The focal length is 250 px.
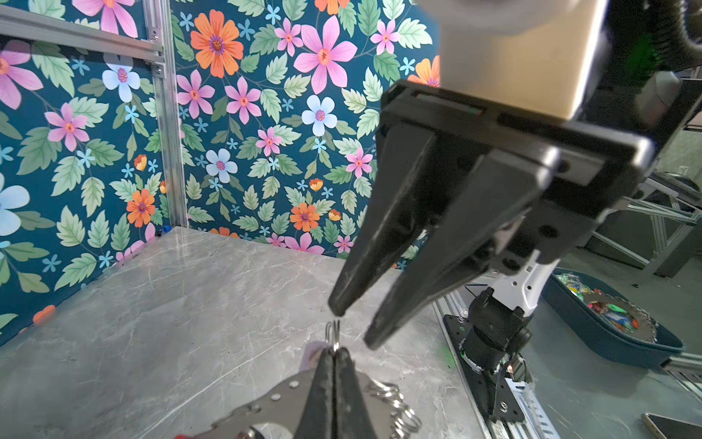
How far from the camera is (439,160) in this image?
4.33 inches

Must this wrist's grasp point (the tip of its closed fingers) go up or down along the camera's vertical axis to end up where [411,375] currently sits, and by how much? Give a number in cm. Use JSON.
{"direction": "down", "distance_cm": 20.2}

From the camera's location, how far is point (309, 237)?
2.490 ft

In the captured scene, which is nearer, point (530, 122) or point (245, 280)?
point (530, 122)

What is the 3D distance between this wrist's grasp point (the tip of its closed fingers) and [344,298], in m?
0.02

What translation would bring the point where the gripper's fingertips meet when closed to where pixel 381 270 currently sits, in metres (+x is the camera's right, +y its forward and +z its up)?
(0.021, 0.018, 0.030)

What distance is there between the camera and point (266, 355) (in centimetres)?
41.5

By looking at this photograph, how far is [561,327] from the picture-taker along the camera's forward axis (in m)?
0.61

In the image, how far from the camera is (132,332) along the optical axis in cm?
40.7

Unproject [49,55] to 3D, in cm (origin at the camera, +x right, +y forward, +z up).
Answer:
(-43.7, 37.4, 24.0)

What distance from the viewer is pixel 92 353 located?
1.207ft

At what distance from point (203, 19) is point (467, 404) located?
88.2cm

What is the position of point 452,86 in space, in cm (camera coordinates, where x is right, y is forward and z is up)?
(5.2, 11.0, 5.7)

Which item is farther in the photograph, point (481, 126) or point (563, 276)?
point (563, 276)

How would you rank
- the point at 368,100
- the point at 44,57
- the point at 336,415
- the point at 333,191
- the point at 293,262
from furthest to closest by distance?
the point at 333,191 > the point at 293,262 > the point at 368,100 > the point at 44,57 > the point at 336,415

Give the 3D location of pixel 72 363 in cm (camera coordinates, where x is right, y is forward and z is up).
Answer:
(-37.9, 35.2, -18.9)

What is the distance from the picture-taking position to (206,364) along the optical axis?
0.39 metres

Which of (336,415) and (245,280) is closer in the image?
(336,415)

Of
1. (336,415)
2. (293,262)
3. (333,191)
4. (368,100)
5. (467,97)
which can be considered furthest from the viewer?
(333,191)

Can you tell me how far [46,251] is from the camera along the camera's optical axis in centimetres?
40.9

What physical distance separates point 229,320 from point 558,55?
519mm

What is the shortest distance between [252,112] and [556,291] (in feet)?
2.96

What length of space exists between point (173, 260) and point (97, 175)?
211mm

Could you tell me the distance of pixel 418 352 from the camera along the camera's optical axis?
477 millimetres

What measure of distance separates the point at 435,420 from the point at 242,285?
425mm

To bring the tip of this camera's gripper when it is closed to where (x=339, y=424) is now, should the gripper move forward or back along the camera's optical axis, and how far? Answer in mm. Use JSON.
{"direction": "back", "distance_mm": 34}

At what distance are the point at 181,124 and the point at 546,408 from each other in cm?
95.8
